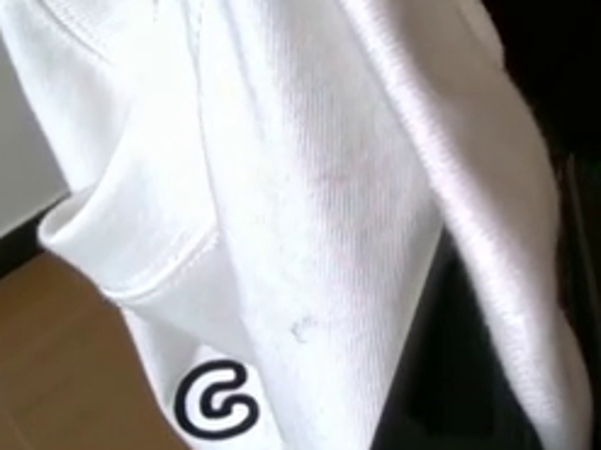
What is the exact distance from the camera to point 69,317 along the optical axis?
187.7 cm

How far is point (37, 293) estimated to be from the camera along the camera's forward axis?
76.95 inches

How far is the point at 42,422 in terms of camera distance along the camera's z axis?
167.8 centimetres

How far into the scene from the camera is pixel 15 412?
171.1cm

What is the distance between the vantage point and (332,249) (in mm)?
137

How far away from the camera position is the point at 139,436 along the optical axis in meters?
1.59

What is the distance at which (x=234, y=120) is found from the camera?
5.58 inches

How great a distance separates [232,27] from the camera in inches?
5.23

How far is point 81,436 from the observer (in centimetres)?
162.7
